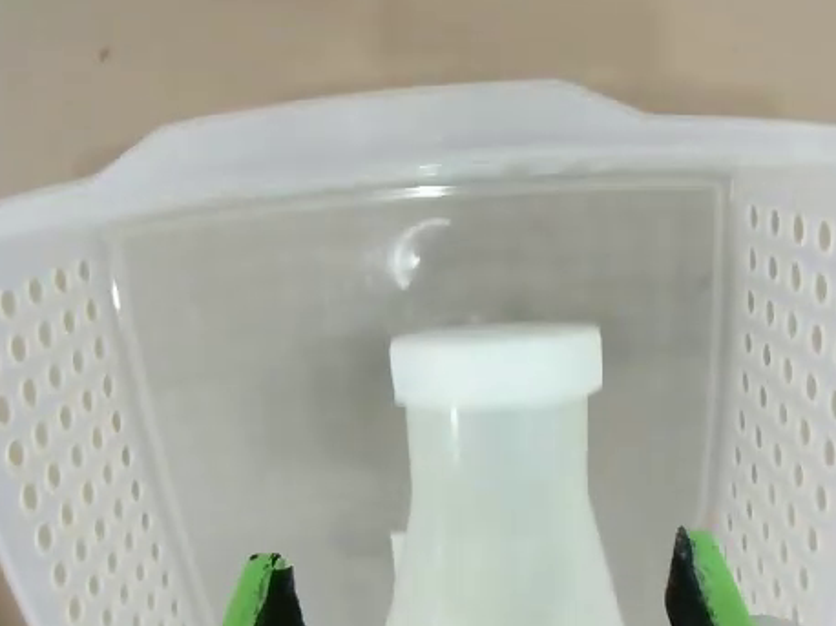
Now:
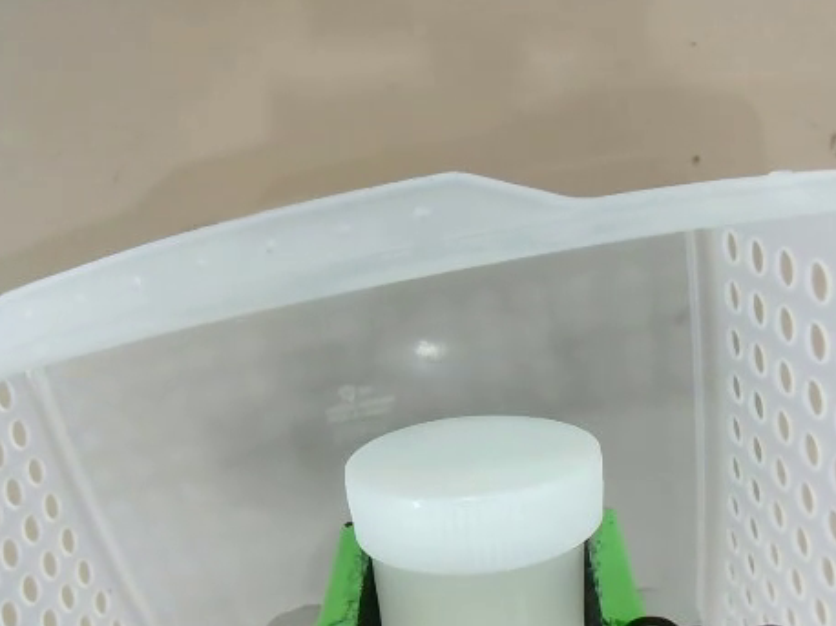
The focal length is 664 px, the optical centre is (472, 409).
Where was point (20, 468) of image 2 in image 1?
[87, 341]
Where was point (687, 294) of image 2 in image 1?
[711, 261]
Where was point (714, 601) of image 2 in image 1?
hidden
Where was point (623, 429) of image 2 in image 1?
[643, 376]
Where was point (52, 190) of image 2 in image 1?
[163, 96]
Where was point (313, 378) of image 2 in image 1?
[376, 293]
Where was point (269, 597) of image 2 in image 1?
[297, 503]
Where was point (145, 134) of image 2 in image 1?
[260, 58]
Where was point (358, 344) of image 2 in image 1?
[422, 266]
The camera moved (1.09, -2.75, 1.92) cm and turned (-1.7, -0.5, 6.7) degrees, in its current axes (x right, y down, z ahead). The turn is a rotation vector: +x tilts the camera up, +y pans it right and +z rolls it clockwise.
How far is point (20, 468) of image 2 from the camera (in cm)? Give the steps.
Same point in image 1: (87, 341)
Lens distortion: too large to triangulate
Depth by eye ≈ 15.2 cm
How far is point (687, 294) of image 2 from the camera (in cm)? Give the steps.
Same point in image 1: (711, 261)
Lens distortion: too large to triangulate
Depth by eye ≈ 16.2 cm
